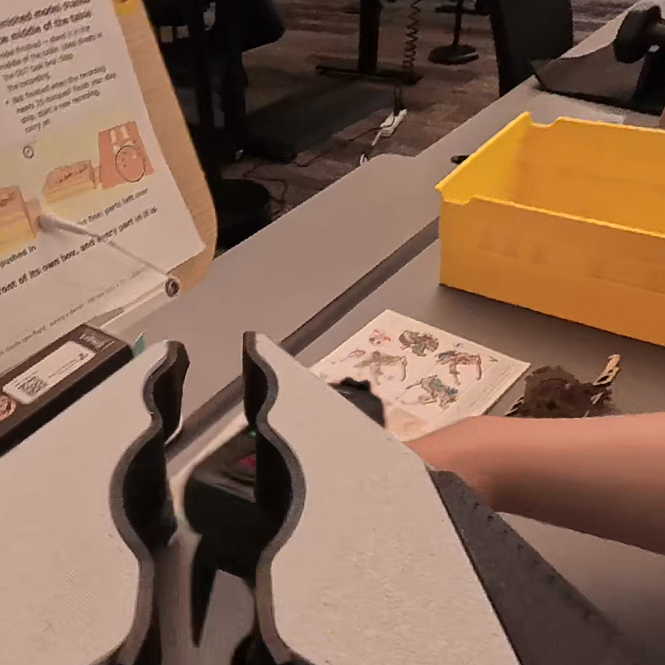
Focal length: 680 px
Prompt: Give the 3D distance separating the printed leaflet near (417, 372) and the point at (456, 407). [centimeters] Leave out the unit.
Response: 5.1

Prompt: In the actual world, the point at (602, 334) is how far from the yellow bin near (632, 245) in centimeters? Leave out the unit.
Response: 9.0

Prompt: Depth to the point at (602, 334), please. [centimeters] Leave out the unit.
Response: 64.5

